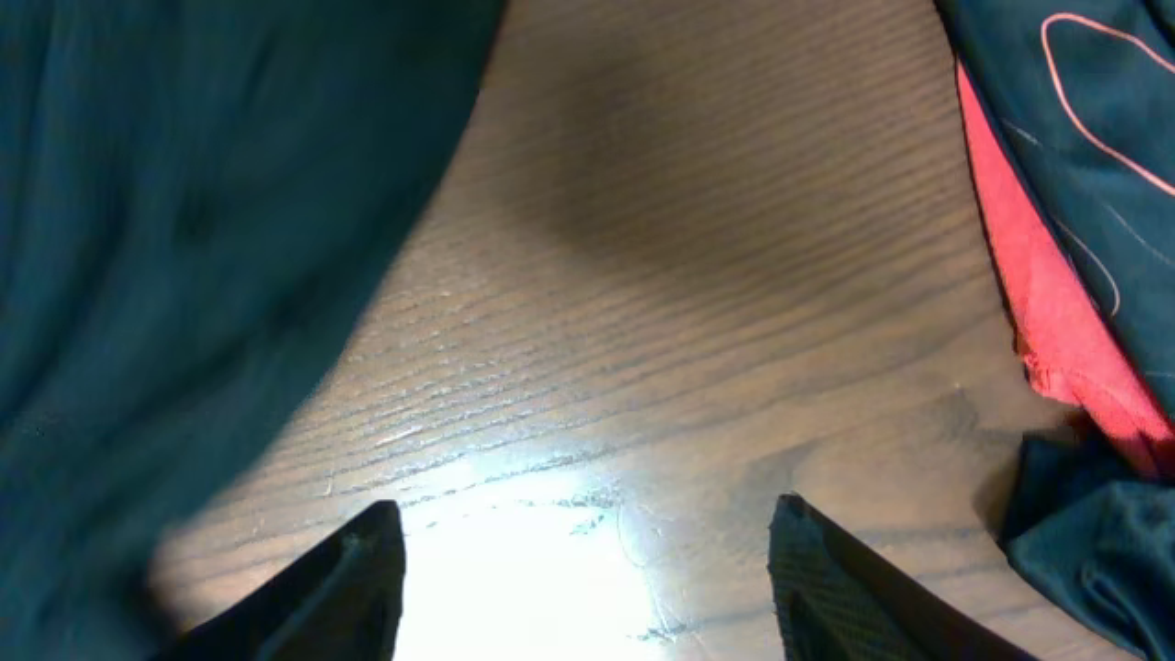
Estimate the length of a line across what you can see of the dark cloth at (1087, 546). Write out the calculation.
True size ≈ 6.2 cm
Endpoints: (1087, 441), (1087, 625)
Apparent size = 625 − 441 = 184 px
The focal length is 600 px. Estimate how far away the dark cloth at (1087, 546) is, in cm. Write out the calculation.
Distance = focal length × true size / apparent size = 600 × 6.2 / 184 = 20.2 cm
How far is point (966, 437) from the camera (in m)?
0.207
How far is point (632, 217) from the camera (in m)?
0.205
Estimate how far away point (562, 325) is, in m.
0.206
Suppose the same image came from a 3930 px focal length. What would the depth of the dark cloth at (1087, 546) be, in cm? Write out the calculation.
Distance = focal length × true size / apparent size = 3930 × 6.2 / 184 = 132.4 cm
